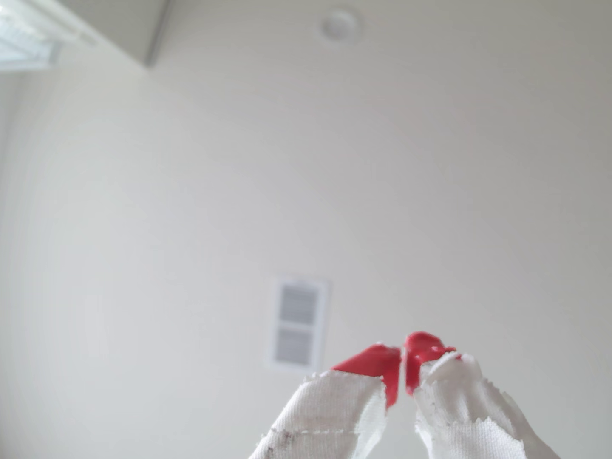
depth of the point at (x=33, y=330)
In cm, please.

195.3cm

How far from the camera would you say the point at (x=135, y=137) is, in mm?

1892mm

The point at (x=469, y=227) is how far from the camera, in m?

1.739m

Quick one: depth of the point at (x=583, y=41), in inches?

66.9in

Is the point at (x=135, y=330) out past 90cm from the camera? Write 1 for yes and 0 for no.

1

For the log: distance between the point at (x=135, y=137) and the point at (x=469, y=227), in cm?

128.2cm

